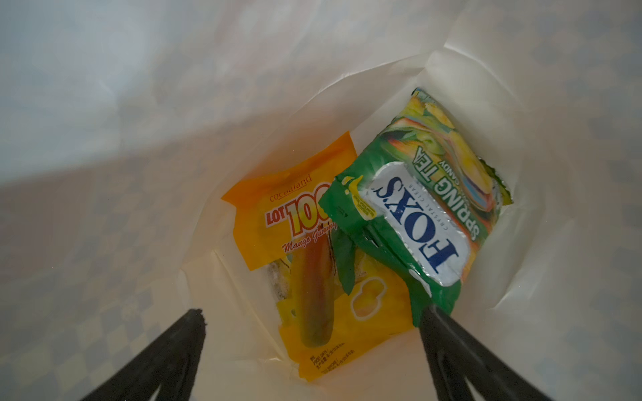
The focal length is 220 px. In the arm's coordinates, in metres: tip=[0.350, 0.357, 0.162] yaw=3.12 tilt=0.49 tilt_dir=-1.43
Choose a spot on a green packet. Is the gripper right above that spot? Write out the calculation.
Green packet: pixel (418, 198)
Going straight down, the gripper lands at: (323, 262)
Gap right in the picture ~ 0.068 m
Gap up in the picture ~ 0.048 m
Picture right, in the arm's axes = (cos(yaw), sin(yaw)) = (cos(3.12), sin(3.12)) = (-1.000, 0.022)
Picture up, in the arm's axes = (-sin(yaw), cos(yaw)) = (-0.022, -1.000)
Move = gap right * picture right + gap up * picture up = 0.068 * (-1.000, 0.022) + 0.048 * (-0.022, -1.000) = (-0.069, -0.047) m
New position = tip + move = (0.350, 0.357) + (-0.069, -0.047) = (0.281, 0.310) m
Distance to move = sqrt((-0.069)**2 + (-0.047)**2) = 0.083 m
Lined up (within 0.02 m)? 0.083 >= 0.02, so no
